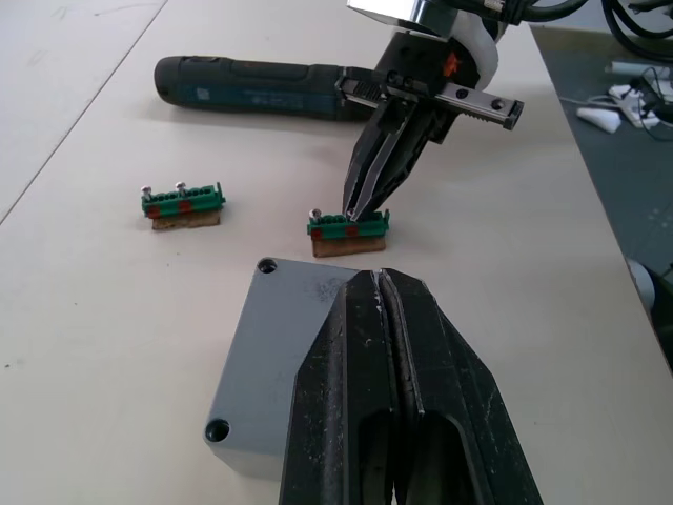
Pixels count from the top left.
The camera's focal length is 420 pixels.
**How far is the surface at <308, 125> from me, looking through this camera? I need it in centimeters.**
It's about 31.5 centimeters away.

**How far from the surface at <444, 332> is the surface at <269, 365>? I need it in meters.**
0.096 meters

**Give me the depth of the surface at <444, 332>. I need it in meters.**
Roughly 0.069 meters.

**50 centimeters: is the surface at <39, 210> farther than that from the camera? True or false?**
False.

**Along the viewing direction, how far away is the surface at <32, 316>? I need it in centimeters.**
Maybe 22.4 centimeters.

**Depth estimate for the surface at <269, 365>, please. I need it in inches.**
Its depth is about 5.9 inches.

